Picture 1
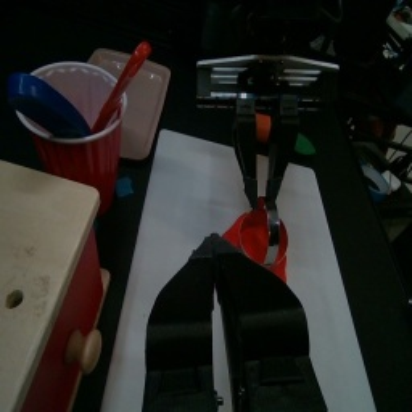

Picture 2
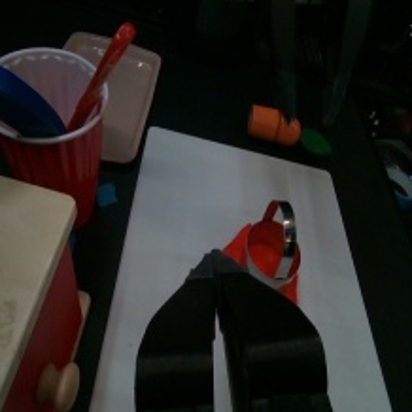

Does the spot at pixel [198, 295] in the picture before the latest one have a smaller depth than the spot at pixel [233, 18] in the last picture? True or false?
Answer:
True.
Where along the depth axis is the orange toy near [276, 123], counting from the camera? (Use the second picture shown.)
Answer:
43.0 cm.
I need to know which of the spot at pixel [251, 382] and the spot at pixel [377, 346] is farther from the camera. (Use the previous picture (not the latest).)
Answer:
The spot at pixel [377, 346].
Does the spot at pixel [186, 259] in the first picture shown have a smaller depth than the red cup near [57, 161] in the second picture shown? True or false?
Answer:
False.
